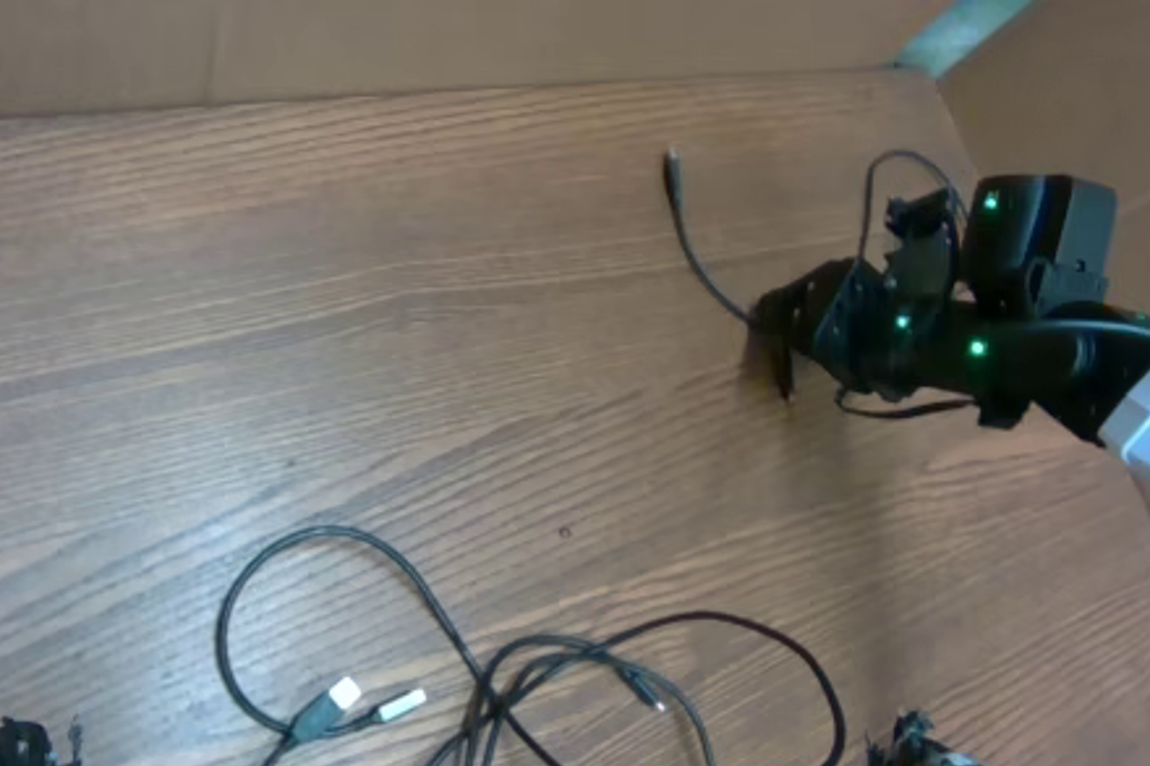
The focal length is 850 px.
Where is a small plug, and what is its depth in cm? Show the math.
Pixel: (322, 715)
Edge pixels: (293, 743), (354, 682)
Size in the image = sqrt((354 - 293)^2 + (743 - 682)^2) = 86 px
True size: about 4.5 cm
Depth = focal length * true size / size in the image = 850 * 4.5 / 86 = 44.5 cm
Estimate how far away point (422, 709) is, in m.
0.487
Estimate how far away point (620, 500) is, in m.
0.577
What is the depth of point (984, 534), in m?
0.703
